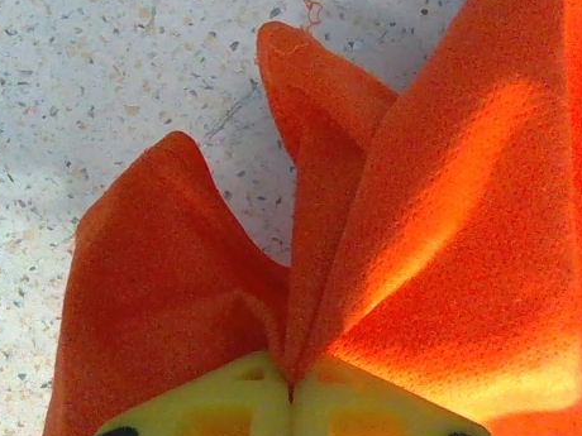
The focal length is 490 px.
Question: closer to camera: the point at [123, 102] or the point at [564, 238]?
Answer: point at [564, 238]

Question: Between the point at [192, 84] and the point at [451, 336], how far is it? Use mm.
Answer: 119

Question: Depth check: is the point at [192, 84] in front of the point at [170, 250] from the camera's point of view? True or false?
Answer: false

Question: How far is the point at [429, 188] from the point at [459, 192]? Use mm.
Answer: 9

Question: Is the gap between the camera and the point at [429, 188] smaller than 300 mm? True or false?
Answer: true

